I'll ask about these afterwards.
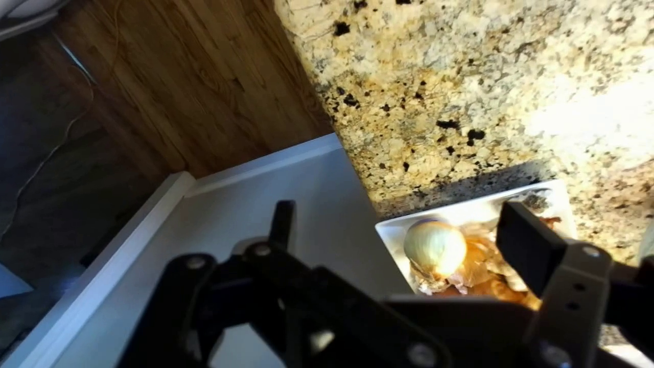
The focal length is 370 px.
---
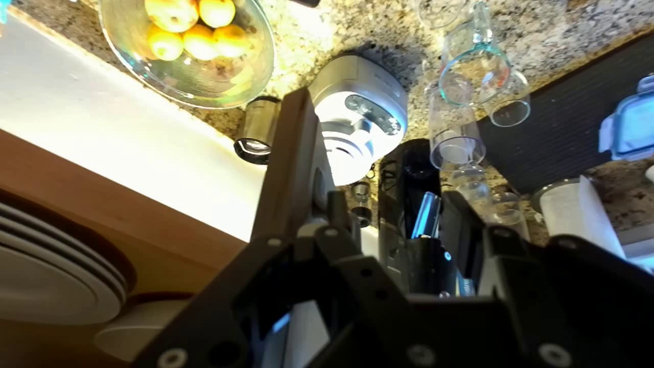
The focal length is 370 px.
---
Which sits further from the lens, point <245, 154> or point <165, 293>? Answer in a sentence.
For point <165, 293> versus point <245, 154>, the deeper object is point <245, 154>.
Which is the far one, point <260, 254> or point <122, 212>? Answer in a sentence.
Between point <122, 212> and point <260, 254>, the one that lies farther from the camera is point <122, 212>.
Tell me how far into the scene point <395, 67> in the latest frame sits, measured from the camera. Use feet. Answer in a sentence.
The camera is separated from point <395, 67> in the latest frame by 2.5 feet.
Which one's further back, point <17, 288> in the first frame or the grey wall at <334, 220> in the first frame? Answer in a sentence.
Comparing point <17, 288> in the first frame with the grey wall at <334, 220> in the first frame, the object at greater depth is point <17, 288> in the first frame.
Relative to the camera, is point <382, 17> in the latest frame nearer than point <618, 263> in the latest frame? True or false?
false
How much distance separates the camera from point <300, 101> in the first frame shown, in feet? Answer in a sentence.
The photo places point <300, 101> in the first frame shown at a depth of 5.5 feet.
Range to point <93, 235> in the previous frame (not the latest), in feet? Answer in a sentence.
The camera's distance to point <93, 235> in the previous frame (not the latest) comes out to 7.5 feet.
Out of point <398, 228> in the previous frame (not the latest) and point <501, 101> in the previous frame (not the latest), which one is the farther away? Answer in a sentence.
Between point <501, 101> in the previous frame (not the latest) and point <398, 228> in the previous frame (not the latest), the one that lies farther from the camera is point <398, 228> in the previous frame (not the latest).
